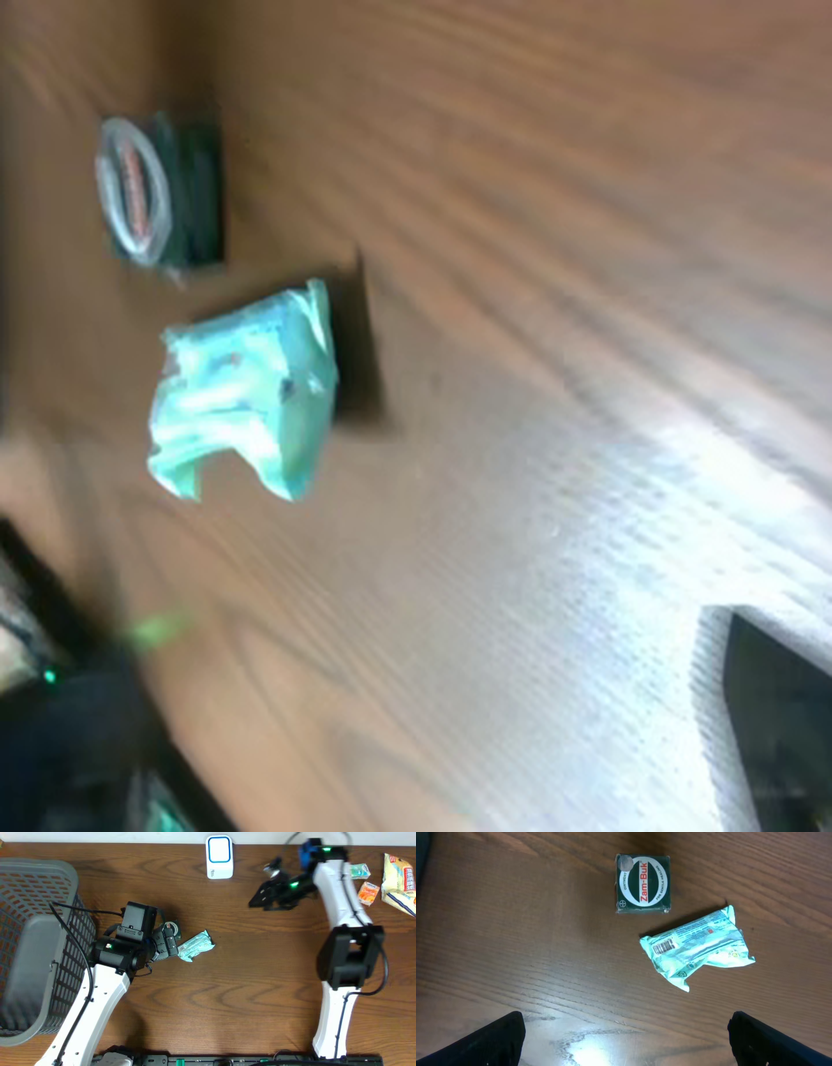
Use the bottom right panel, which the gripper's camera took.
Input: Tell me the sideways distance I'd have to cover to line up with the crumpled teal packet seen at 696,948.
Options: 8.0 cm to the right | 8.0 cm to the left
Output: 8.0 cm to the right
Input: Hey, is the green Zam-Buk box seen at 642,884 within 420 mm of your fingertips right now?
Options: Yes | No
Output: Yes
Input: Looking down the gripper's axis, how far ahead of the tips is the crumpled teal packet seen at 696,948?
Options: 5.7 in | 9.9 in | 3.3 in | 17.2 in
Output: 5.7 in
